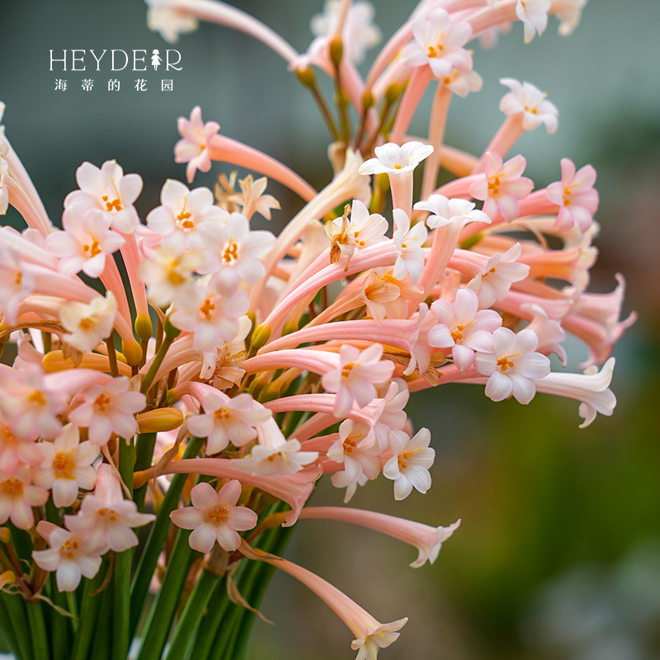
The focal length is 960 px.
How wide is the flower bud at (159, 420) where the fingers would close on it, in meters?
Answer: 0.005
Depth of the green stem at (157, 539) from the viewer, in meters?
Answer: 0.256
How far is it from the flower bud at (159, 420) over to the long flower tube at (390, 528), in meters?
Answer: 0.083
What depth would a depth sensor at the camera report for the long flower tube at (390, 528), in meters?
Answer: 0.275
